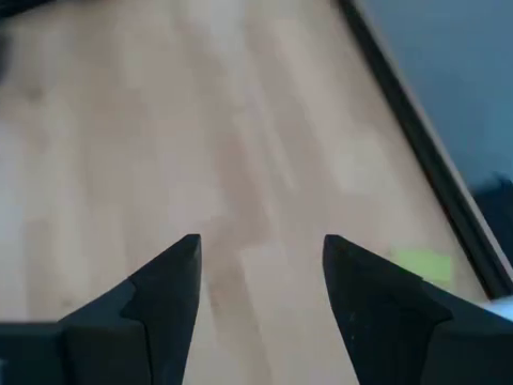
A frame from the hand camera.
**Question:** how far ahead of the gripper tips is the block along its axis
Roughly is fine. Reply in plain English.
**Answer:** Around 236 mm to go.

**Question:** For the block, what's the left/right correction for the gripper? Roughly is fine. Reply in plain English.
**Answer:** Just about 203 mm to the right.

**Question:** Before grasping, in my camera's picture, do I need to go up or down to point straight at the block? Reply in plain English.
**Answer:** Move down in the image.

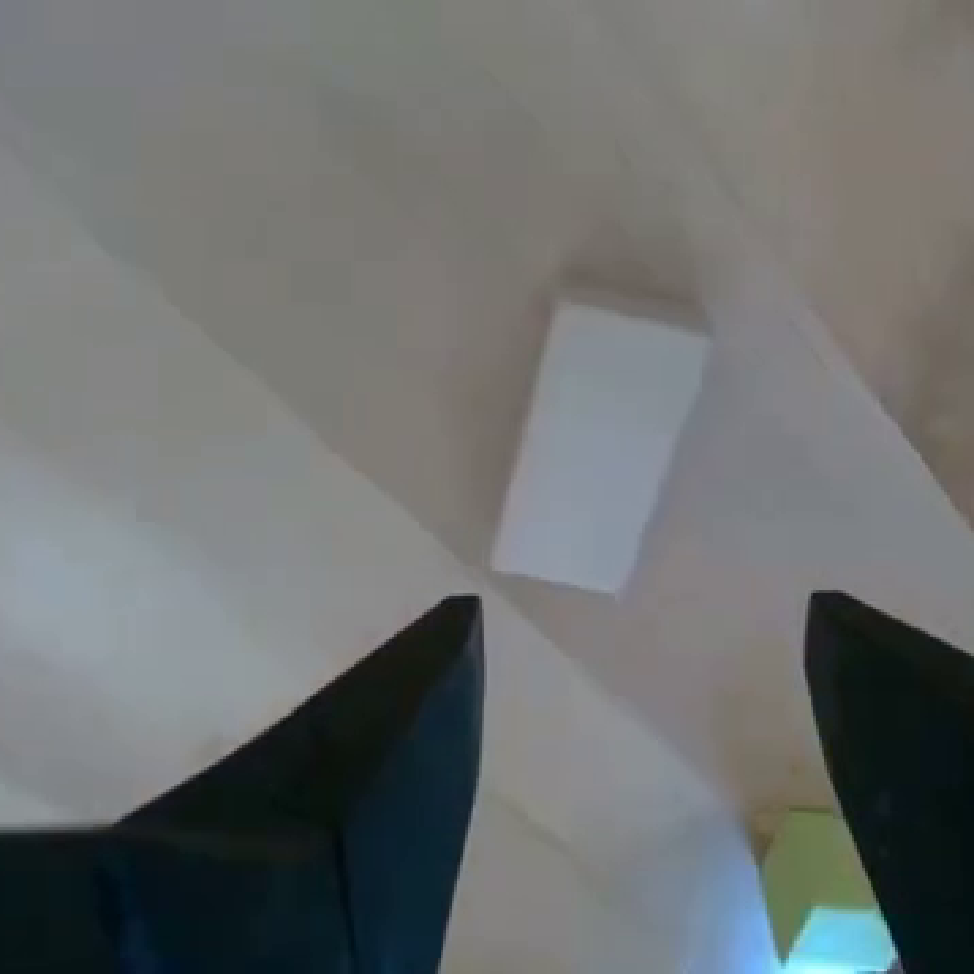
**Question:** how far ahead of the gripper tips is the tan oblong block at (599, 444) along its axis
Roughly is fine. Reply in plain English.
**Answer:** Around 66 mm to go.

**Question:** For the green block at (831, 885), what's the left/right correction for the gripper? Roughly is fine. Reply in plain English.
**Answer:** Just about 55 mm to the right.

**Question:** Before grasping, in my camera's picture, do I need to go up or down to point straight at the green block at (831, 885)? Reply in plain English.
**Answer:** Move down in the image.

